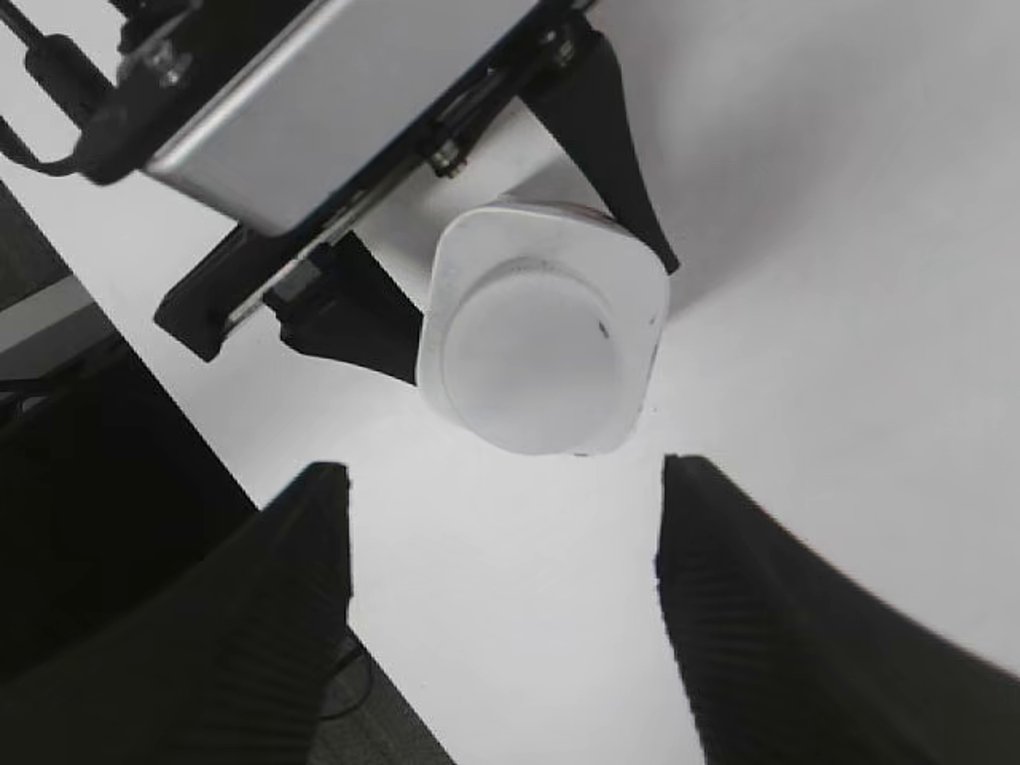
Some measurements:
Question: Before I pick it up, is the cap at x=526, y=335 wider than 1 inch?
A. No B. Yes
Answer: B. Yes

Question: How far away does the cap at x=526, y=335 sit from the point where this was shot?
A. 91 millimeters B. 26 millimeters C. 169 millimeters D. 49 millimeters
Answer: C. 169 millimeters

